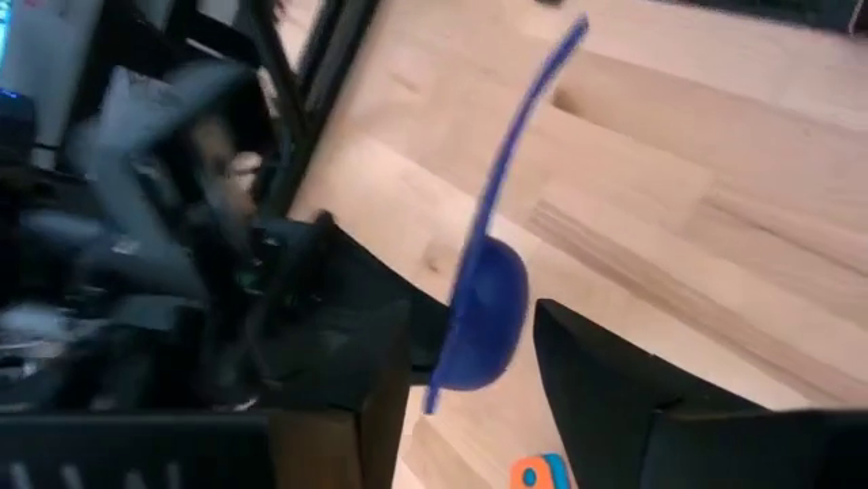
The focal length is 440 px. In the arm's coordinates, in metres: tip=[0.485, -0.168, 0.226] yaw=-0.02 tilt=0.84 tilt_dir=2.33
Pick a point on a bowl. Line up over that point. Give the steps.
Bowl: pixel (486, 307)
Where the gripper would land: (524, 327)
Error right in the picture ≈ -0.008 m
Error up in the picture ≈ 0.006 m
Picture right, in the arm's axes = (cos(yaw), sin(yaw)) = (cos(-0.02), sin(-0.02)) = (1.000, -0.020)
Picture up, in the arm's axes = (-sin(yaw), cos(yaw)) = (0.020, 1.000)
Move = error right × picture right + error up × picture up = -0.008 × (1.000, -0.020) + 0.006 × (0.020, 1.000) = (-0.008, 0.006) m
Goal = tip + move = (0.485, -0.168) + (-0.008, 0.006) = (0.477, -0.162) m
Distance to move = √((-0.008)² + 0.006²) = 0.010 m
Lined up already (within 0.02 m)? 0.010 < 0.02, so yes
